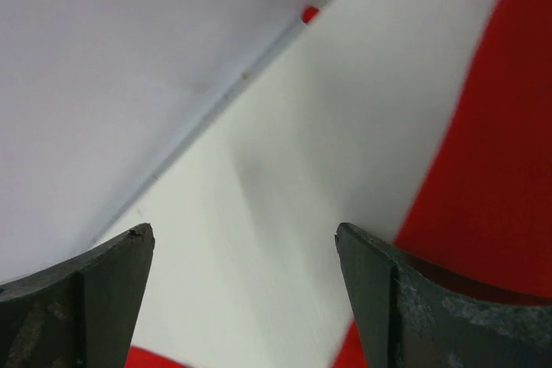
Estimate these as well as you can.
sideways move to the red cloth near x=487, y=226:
right 3.3 in
